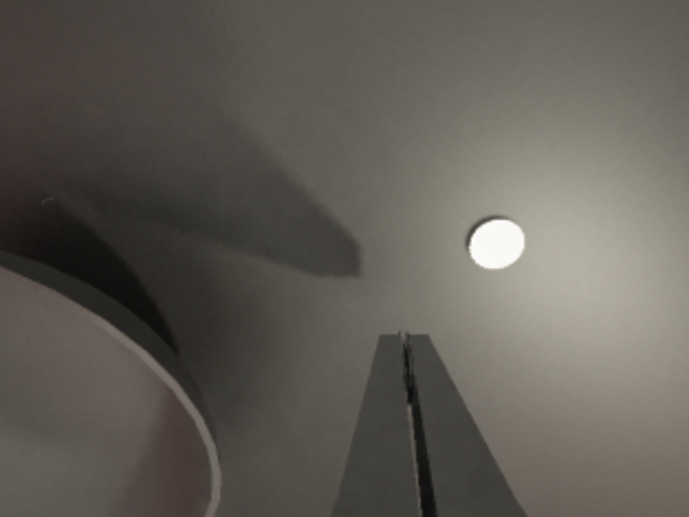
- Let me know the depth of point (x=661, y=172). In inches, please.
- 4.8 in
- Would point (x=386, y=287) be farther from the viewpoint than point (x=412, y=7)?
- yes
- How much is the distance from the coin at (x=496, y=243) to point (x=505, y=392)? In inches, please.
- 3.0 in
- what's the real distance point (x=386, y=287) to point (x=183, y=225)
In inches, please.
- 3.1 in
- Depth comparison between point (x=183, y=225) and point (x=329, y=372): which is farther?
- point (x=329, y=372)
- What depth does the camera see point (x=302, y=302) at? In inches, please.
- 6.2 in
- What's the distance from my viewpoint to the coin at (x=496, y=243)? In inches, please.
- 5.4 in
